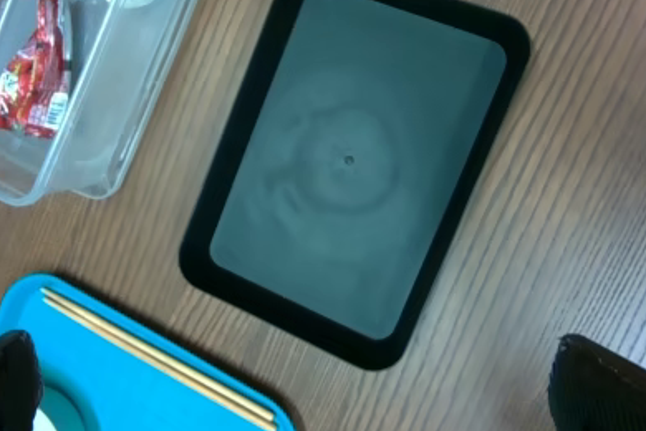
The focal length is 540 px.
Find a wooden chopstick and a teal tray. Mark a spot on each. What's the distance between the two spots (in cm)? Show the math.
Wooden chopstick: at (176, 368), depth ≈ 46.0 cm
Teal tray: at (154, 423), depth ≈ 47.1 cm
Offset in the image plane ≈ 5.7 cm
Depth offset = 47.1 - 46.0 = 1.1 cm
Distance = sqrt(offset in the image plane^2 + depth offset^2) = sqrt(5.7^2 + 1.1^2) = 5.8 cm
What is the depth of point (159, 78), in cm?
46.6
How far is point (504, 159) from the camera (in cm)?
40.4
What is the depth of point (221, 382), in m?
0.449
